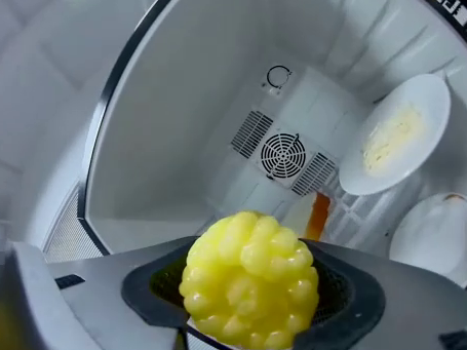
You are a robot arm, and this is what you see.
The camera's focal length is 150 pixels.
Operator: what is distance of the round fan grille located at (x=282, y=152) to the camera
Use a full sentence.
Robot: The distance from the camera to the round fan grille located at (x=282, y=152) is 26.5 cm.
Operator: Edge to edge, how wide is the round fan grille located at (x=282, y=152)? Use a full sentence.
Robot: The span of the round fan grille located at (x=282, y=152) from edge to edge is 7.8 cm.
